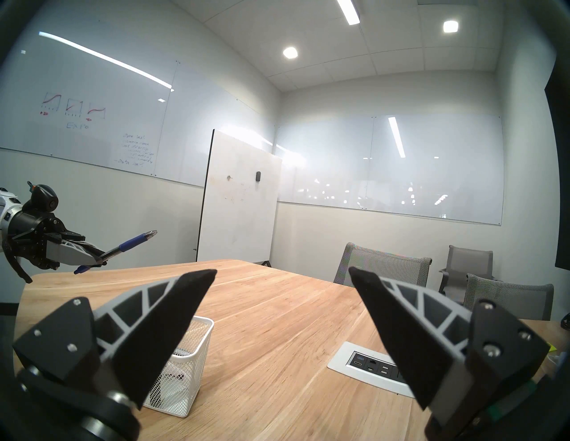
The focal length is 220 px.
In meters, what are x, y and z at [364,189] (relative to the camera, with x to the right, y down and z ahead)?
(1.020, -0.313, 2.616)

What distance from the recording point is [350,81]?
2815 mm

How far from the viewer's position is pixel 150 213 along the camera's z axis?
1.97m

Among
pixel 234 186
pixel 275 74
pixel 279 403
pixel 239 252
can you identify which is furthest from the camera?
pixel 275 74

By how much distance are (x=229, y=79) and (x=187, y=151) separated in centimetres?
110.1

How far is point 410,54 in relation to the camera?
210.1 centimetres

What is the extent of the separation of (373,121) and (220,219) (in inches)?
86.83

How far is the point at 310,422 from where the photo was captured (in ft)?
0.81

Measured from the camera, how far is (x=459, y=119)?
6.783ft

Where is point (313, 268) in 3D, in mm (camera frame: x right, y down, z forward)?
(428, 727, 2899)

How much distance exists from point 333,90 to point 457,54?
163.9 centimetres

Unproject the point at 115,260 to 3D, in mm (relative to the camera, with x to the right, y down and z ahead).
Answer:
(-1459, 403, 1732)

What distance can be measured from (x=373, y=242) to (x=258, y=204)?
4.932ft

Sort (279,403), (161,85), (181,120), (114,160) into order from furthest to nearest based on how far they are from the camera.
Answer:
(181,120) > (161,85) > (114,160) > (279,403)

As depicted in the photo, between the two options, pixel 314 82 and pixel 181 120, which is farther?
pixel 314 82

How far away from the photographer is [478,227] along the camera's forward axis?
1.91 metres

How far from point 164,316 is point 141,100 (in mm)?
2334

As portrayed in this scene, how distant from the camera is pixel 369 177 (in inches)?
102.05

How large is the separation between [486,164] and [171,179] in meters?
3.26

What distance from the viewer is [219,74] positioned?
94.34 inches

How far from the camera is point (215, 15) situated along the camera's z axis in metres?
1.96

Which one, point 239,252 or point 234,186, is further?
point 239,252

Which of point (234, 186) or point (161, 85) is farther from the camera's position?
point (234, 186)
